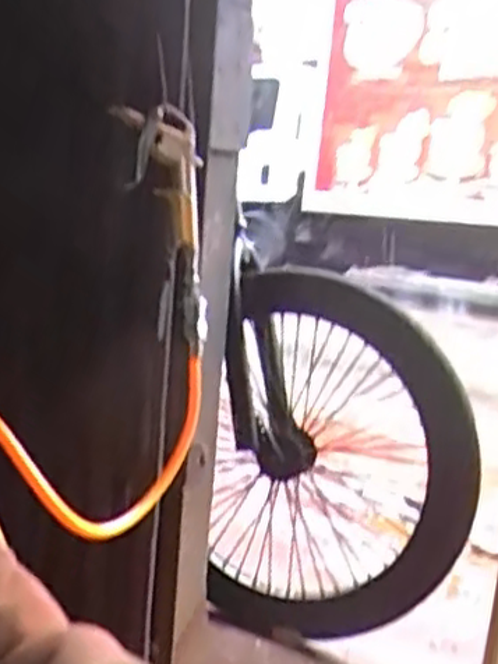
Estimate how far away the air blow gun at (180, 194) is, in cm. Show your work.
Edges: (143, 115), (199, 355)
Actual size: about 21.1 cm
Apparent size = sqrt((199 - 143)^2 + (355 - 115)^2) = 246 px
Focal length: about 860 px
Depth = focal length * actual size / apparent size = 860 * 21.1 / 246 = 73.8 cm
